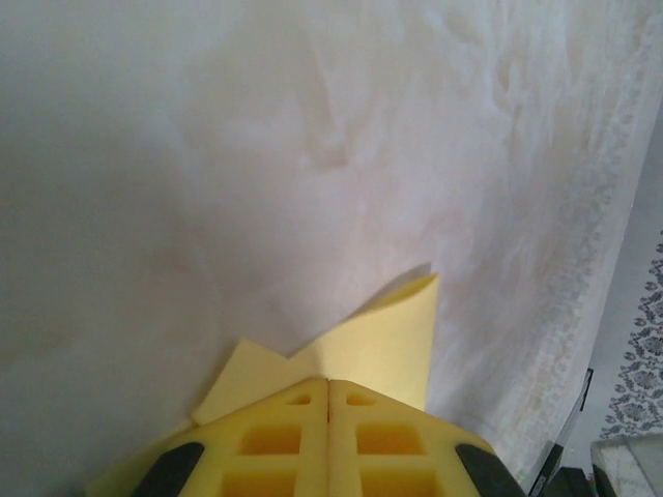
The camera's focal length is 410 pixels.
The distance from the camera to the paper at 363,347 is 4.0 inches.
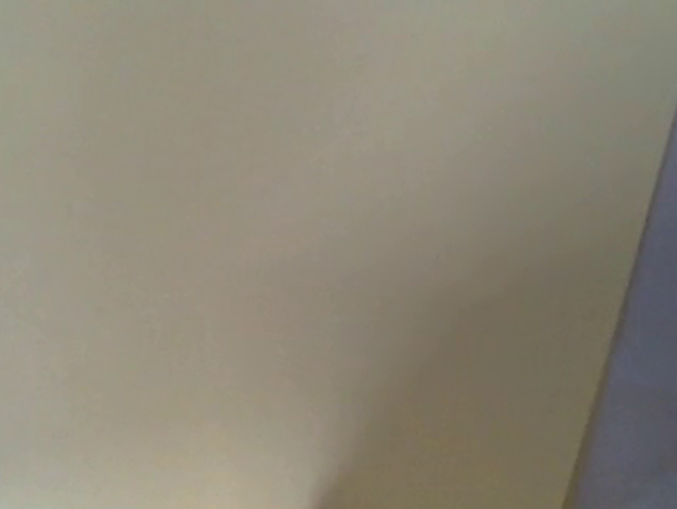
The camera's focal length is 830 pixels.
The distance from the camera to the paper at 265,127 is 3.3 inches.
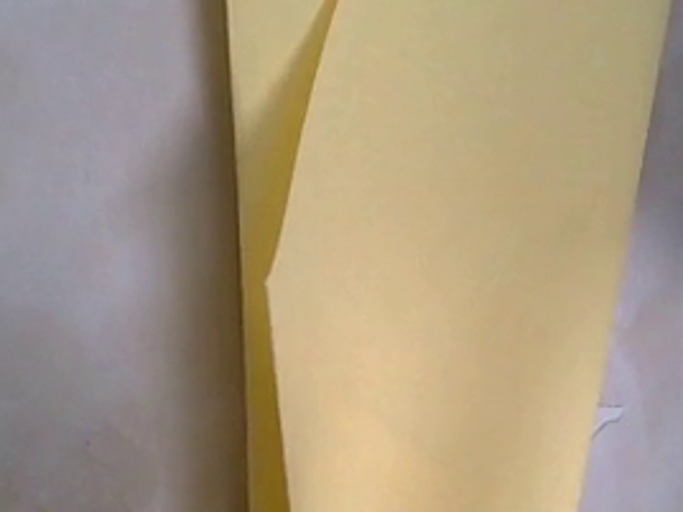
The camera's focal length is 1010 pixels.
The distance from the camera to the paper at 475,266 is 4.1 inches.
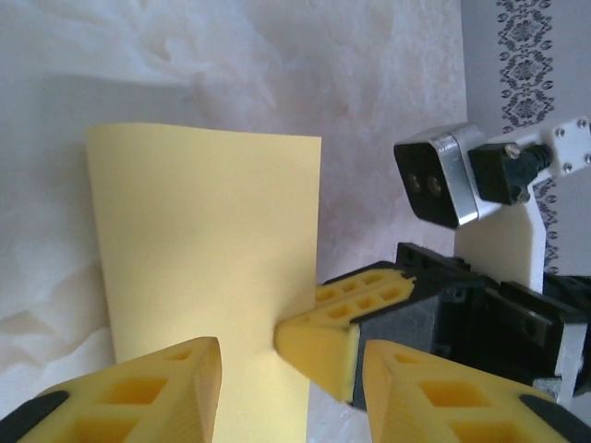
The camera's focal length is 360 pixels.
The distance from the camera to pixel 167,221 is 4.9 inches.
